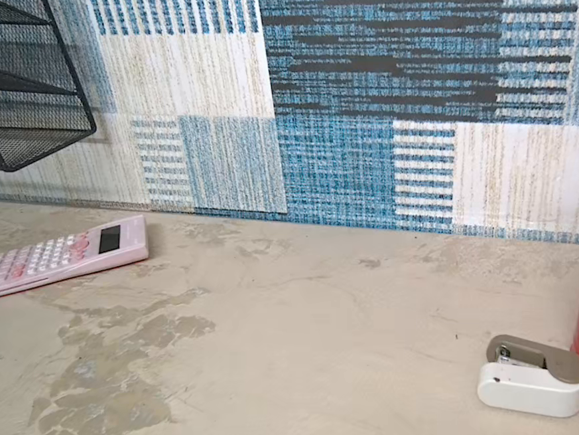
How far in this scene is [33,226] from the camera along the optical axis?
64.4 cm

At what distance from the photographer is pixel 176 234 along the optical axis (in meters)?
0.565

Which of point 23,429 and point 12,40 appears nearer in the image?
point 23,429

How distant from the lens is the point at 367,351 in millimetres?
329

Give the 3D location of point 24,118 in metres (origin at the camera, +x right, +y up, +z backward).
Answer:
(-0.328, 0.115, -0.705)

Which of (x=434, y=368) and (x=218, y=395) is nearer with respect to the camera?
(x=434, y=368)

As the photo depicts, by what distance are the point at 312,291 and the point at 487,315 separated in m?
0.159

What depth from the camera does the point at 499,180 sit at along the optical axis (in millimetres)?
458

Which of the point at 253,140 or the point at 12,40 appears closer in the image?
the point at 253,140

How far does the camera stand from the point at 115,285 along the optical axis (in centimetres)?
47.9

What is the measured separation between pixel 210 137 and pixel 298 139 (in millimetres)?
117

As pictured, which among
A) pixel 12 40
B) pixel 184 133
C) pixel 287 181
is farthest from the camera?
pixel 12 40

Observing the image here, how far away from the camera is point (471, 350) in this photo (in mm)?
307

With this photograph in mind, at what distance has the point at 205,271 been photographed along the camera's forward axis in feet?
1.558

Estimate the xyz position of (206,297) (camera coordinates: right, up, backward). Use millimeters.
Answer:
(-70, -69, -435)

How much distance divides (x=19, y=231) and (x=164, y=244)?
19.7 centimetres

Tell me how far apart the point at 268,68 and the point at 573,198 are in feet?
1.196

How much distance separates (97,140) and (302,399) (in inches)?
19.69

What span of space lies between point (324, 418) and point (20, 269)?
0.356m

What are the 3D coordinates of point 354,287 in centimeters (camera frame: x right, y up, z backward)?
(6.1, -6.0, -40.9)

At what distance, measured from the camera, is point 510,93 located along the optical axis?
42.5cm

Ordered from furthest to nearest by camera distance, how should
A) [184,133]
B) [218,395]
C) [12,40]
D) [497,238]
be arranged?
[12,40]
[184,133]
[497,238]
[218,395]

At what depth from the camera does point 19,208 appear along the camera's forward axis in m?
0.712
